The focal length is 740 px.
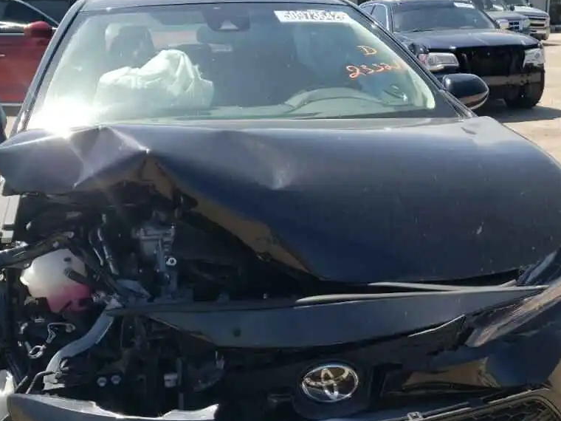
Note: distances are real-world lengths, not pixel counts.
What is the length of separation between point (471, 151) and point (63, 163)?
1.29 meters

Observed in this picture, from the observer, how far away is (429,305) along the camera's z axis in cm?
183

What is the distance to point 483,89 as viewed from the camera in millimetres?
3730

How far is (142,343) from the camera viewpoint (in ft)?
6.12

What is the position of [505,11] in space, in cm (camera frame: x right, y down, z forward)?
(570, -504, 1869)

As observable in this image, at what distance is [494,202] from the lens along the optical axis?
2161mm

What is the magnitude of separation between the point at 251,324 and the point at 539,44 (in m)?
9.78

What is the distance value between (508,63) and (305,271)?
29.2 feet

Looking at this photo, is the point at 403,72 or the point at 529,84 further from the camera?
the point at 529,84

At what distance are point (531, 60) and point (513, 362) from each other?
29.8 feet

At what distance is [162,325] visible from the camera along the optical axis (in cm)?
186

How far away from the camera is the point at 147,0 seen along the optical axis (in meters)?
3.65

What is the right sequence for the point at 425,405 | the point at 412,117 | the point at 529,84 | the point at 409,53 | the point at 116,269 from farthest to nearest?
1. the point at 529,84
2. the point at 409,53
3. the point at 412,117
4. the point at 116,269
5. the point at 425,405

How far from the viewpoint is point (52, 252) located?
2175 millimetres

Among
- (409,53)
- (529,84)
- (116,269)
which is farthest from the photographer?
(529,84)

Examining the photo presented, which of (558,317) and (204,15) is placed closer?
(558,317)

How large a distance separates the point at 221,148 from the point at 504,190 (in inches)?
34.0

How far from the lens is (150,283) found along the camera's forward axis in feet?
6.68

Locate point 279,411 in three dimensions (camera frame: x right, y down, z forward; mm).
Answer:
(-3, 487, 1773)

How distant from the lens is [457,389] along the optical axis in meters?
1.80

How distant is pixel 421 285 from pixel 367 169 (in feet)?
1.53

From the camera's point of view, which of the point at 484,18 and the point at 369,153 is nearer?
the point at 369,153

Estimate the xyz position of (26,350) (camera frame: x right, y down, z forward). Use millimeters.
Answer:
(-688, 382, 2039)
